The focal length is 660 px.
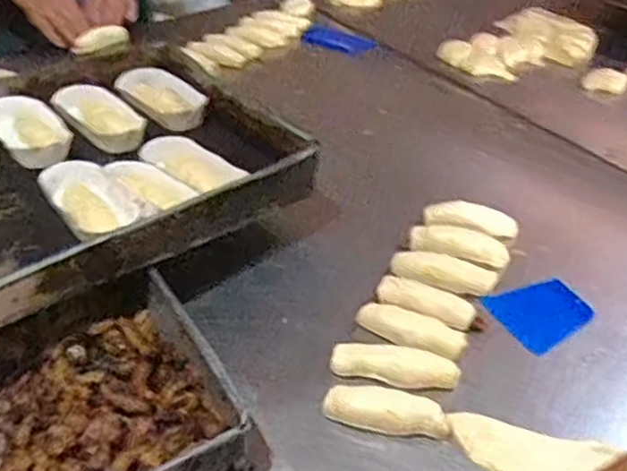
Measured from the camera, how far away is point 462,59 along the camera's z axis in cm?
112.4

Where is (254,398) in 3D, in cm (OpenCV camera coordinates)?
(-5.2, 14.4, 58.7)

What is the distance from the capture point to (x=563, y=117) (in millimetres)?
1306

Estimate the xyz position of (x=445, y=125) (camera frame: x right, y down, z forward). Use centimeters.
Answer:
(19.1, -15.8, 95.5)

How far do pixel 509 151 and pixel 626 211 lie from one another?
0.561 ft

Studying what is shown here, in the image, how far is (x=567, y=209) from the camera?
3.047 ft

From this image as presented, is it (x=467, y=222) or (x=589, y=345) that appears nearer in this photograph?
(x=589, y=345)

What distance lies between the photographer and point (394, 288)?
26.02 inches

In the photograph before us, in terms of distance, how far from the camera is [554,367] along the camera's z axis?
0.606 m

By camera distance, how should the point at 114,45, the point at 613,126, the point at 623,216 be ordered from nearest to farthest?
1. the point at 623,216
2. the point at 114,45
3. the point at 613,126

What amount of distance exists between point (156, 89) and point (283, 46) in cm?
37.8

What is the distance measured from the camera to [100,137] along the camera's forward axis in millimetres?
797

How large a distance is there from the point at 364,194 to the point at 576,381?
0.471 m

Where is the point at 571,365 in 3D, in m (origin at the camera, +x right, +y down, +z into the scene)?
(0.236, 0.119, 0.606)

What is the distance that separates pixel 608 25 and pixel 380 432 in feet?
3.175

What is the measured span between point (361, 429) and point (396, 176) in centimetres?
48.7

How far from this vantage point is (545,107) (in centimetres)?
127.6

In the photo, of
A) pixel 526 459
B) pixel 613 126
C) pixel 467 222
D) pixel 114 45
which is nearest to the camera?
pixel 526 459

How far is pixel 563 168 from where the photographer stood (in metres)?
0.908

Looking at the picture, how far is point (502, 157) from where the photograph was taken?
0.919 meters

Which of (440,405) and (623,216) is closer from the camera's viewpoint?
(440,405)

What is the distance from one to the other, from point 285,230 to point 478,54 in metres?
0.597

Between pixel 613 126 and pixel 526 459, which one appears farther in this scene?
pixel 613 126
